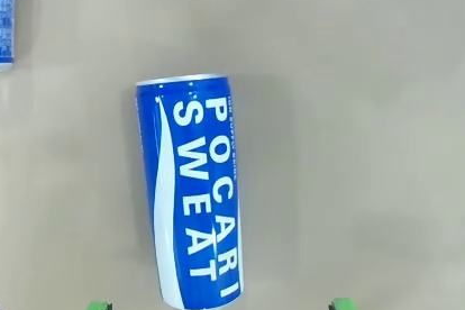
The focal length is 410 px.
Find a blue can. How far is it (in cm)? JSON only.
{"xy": [184, 111], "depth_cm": 19.6}
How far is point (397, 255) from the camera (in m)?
0.261
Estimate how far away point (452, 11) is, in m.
0.209
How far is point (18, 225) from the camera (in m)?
0.279
